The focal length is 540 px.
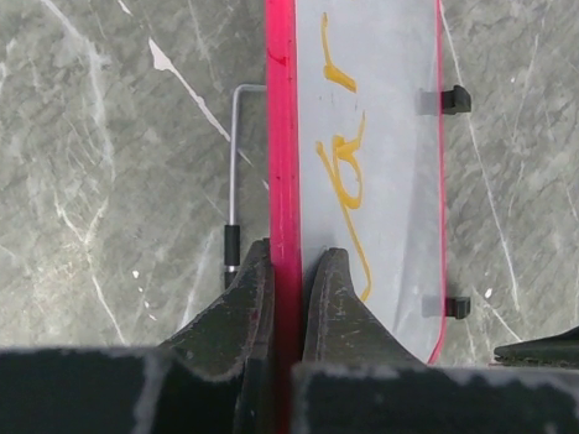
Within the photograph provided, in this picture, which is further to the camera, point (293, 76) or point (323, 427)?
point (293, 76)

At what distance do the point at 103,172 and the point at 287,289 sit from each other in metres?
0.257

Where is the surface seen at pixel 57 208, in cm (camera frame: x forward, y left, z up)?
(33.0, 13.9, 0.6)

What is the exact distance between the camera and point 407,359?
0.076 metres

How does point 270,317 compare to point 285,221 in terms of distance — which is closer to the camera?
point 270,317

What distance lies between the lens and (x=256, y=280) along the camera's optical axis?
11.5cm

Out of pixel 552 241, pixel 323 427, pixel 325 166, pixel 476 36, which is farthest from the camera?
pixel 552 241

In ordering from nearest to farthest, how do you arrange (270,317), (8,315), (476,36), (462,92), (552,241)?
(270,317) → (8,315) → (462,92) → (476,36) → (552,241)

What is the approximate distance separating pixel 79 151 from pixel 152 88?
0.059 metres

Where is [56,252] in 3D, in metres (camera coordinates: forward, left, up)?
(0.330, 0.139, -0.021)

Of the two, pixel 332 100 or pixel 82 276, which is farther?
pixel 82 276

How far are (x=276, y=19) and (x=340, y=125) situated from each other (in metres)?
0.041

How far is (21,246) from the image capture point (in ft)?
1.068

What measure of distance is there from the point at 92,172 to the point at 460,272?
272 millimetres

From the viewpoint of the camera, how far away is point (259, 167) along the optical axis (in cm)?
36.2

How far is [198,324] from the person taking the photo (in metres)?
0.092

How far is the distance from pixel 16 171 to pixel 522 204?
0.363m

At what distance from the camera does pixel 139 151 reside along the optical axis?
1.118 ft

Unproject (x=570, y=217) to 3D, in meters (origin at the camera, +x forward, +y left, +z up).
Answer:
(0.434, -0.238, 0.000)

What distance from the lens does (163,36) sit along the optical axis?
342 millimetres

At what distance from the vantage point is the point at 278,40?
0.126 m

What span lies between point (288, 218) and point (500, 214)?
338 millimetres

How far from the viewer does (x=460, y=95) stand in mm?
376
